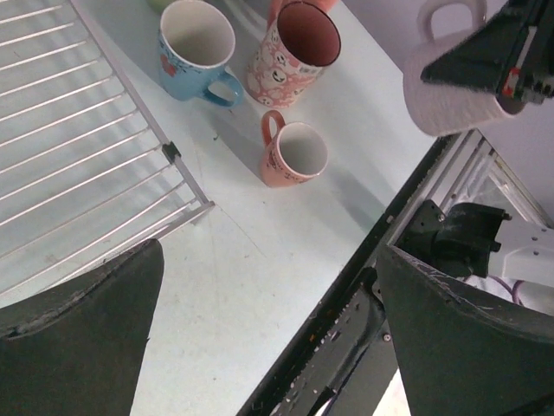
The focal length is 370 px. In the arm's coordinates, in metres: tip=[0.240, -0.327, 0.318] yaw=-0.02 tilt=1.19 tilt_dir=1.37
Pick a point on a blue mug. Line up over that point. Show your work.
Blue mug: pixel (197, 32)
Going straight down, the gripper lands at: (163, 292)
Error right in the picture ≈ 0.010 m
Error up in the picture ≈ 0.297 m
Picture right, in the arm's axes = (cos(yaw), sin(yaw)) = (cos(-0.02), sin(-0.02)) = (1.000, -0.020)
Picture up, in the arm's axes = (-sin(yaw), cos(yaw)) = (0.020, 1.000)
Move = error right × picture right + error up × picture up = 0.010 × (1.000, -0.020) + 0.297 × (0.020, 1.000) = (0.016, 0.297) m
New position = tip + move = (0.240, -0.327) + (0.016, 0.297) = (0.256, -0.030) m
Distance to move = √(0.016² + 0.297²) = 0.297 m
Lined up already (within 0.02 m)? 0.297 ≥ 0.02, so no
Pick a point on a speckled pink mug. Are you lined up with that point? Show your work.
Speckled pink mug: pixel (284, 77)
Going straight down, the gripper lands at: (163, 292)
Error right in the picture ≈ 0.117 m
Error up in the picture ≈ 0.256 m
Picture right, in the arm's axes = (cos(yaw), sin(yaw)) = (cos(-0.02), sin(-0.02)) = (1.000, -0.020)
Picture up, in the arm's axes = (-sin(yaw), cos(yaw)) = (0.020, 1.000)
Move = error right × picture right + error up × picture up = 0.117 × (1.000, -0.020) + 0.256 × (0.020, 1.000) = (0.122, 0.254) m
New position = tip + move = (0.240, -0.327) + (0.122, 0.254) = (0.362, -0.073) m
Distance to move = √(0.122² + 0.254²) = 0.282 m
Lined up (within 0.02 m)? 0.282 ≥ 0.02, so no
